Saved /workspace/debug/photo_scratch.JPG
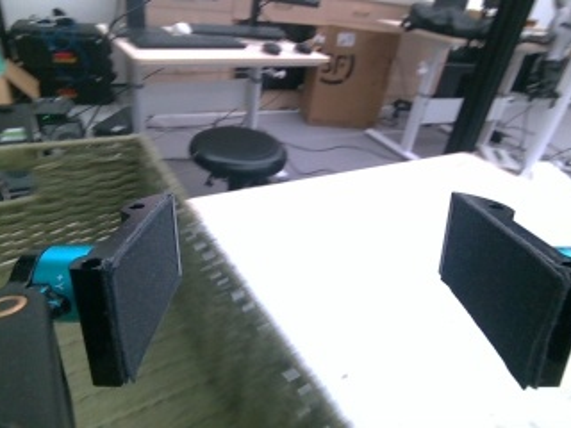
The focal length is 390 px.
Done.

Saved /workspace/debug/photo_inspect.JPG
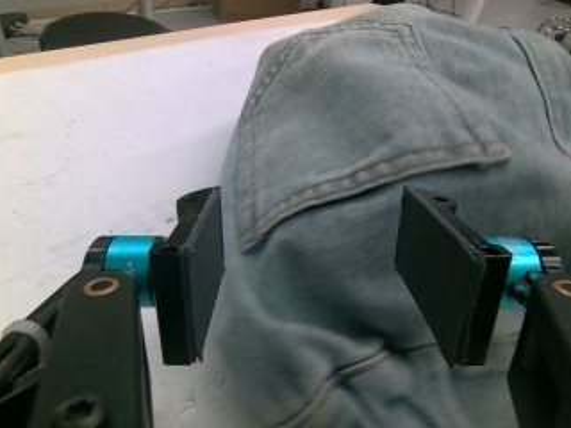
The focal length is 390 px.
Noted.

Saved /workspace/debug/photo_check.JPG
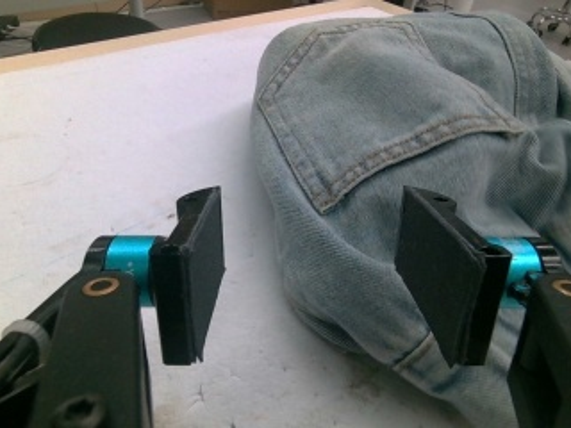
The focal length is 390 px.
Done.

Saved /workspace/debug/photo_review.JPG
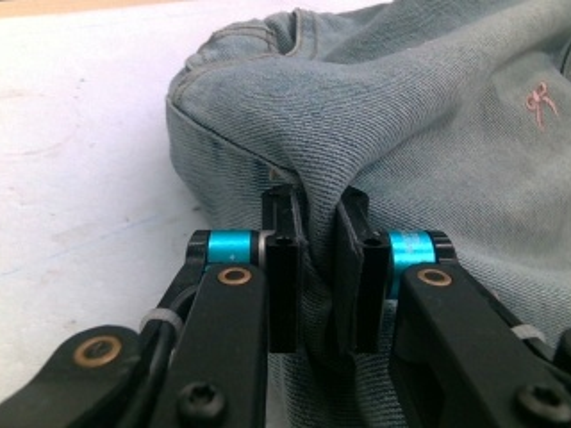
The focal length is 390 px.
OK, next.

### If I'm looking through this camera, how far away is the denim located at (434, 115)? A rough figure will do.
roughly 124 millimeters

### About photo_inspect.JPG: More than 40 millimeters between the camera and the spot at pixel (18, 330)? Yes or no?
yes

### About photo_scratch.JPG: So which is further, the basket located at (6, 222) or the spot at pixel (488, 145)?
the spot at pixel (488, 145)

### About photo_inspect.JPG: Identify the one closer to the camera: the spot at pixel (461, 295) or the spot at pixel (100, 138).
the spot at pixel (461, 295)

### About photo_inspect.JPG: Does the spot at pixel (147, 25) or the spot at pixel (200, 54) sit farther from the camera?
the spot at pixel (147, 25)

